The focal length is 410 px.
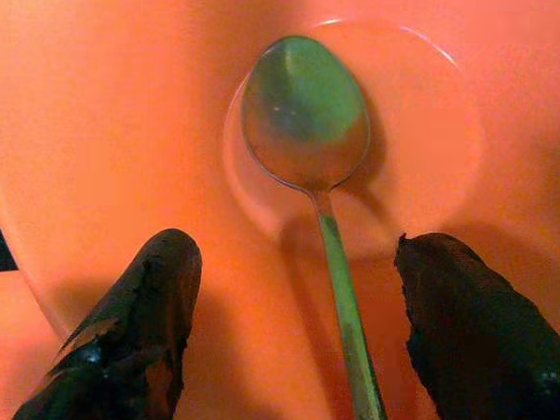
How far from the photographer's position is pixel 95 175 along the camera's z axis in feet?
0.367

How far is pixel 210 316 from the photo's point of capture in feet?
0.345

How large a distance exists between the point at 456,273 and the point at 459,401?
23 mm

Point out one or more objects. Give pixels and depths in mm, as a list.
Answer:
- spoon (312, 131): 134 mm

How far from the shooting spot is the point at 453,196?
0.455 feet

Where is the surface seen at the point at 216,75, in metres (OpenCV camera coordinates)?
(-0.022, -0.045, 0.139)

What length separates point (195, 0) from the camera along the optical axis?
128 millimetres

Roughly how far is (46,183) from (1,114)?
0.020 m

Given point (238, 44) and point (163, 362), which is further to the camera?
point (238, 44)

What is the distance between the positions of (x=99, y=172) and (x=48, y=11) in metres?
0.044

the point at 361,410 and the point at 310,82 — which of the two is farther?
the point at 310,82

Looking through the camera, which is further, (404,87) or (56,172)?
(404,87)

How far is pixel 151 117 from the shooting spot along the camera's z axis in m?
0.127

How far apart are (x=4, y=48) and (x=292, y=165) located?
8.5 cm

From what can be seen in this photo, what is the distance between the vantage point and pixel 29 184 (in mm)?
101

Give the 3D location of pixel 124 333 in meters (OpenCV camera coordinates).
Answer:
(-0.025, 0.020, 0.064)

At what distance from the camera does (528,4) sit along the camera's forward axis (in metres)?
0.131

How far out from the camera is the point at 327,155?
0.134m
